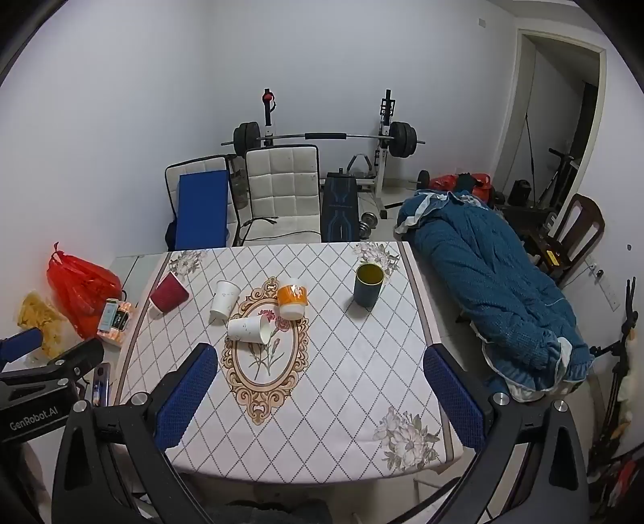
[request] Could you tell me how far apart the white cup at column 248, row 329 and the red cup at column 169, row 297 really are? A rough figure will do.
[reply] 0.3 m
[request] How far does the surface at column 215, row 95 lie from the point of view of this shot? A rough figure will do.
[reply] 1.6 m
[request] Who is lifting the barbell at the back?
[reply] Nobody is lifting it; the barbell is resting on a rack.
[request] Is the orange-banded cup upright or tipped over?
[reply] Upright
[request] Checking: how far is the patterned worktop at column 354, row 383 from my camera right now? A rough figure will do.
[reply] 0.5 m
[request] Camera-to-orange-banded cup at column 293, row 300 range? A rough figure will do.
[reply] 0.6 m
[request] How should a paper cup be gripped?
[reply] Gently by its sides, without crushing it
